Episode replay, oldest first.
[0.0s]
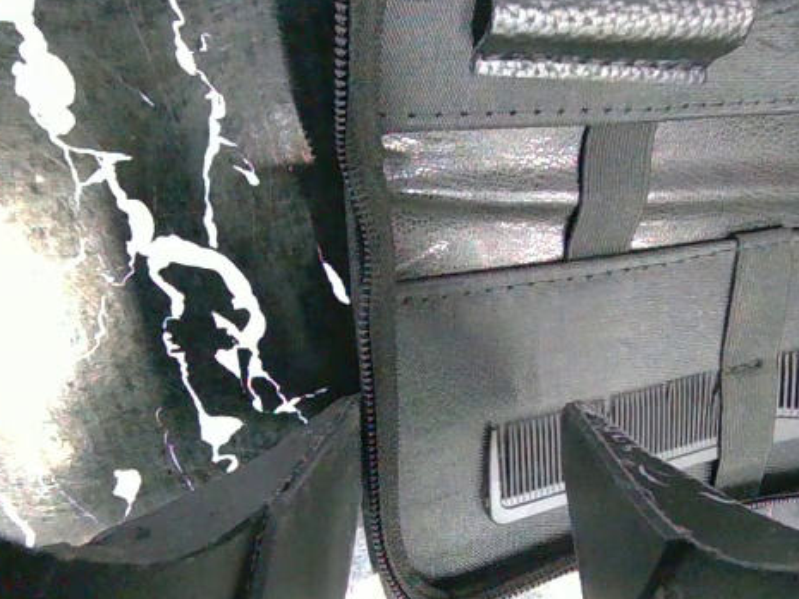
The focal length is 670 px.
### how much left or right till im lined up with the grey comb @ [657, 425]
Roughly 5.2 cm right for the grey comb @ [657, 425].

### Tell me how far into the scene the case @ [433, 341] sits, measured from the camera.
Depth: 14.5 cm.

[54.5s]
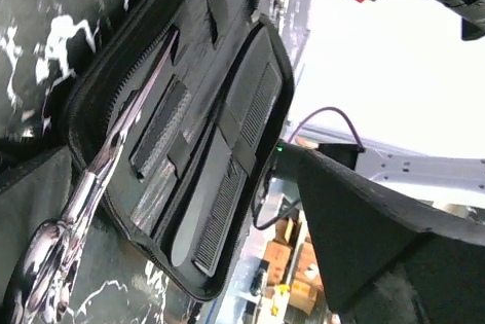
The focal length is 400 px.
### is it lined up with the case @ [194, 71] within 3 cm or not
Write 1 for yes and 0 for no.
0

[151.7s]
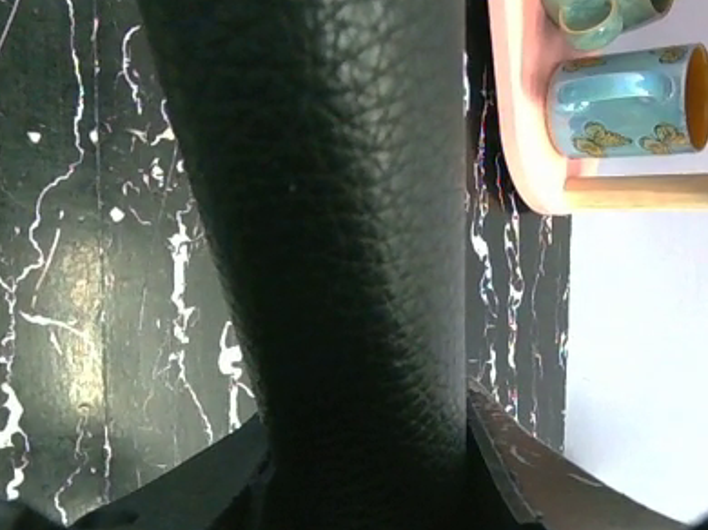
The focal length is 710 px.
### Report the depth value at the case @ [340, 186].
Close to 6.7 cm.

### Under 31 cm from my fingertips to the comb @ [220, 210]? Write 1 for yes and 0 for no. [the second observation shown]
1

